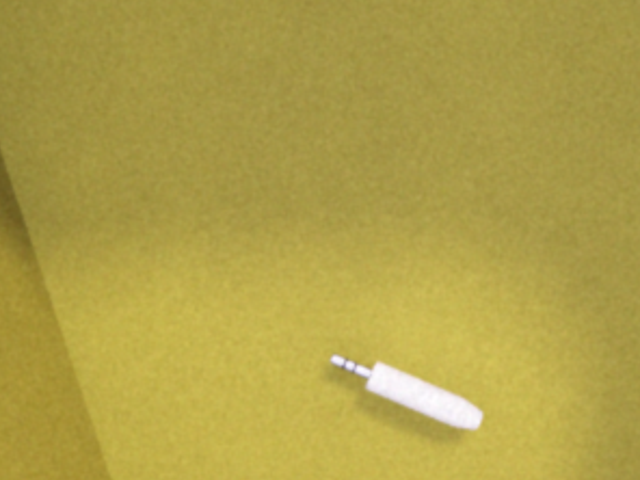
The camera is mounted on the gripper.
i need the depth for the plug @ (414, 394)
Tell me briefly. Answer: Somewhere near 21 cm.
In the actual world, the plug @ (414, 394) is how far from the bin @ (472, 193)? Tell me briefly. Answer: approx 7 cm
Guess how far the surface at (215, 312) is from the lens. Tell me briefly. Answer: Estimated at 23 cm.
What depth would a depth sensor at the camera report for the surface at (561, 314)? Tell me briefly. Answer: It's roughly 20 cm from the lens.
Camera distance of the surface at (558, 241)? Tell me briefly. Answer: Approximately 20 cm.
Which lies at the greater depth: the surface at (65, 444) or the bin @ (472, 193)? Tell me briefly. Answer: It's the surface at (65, 444).
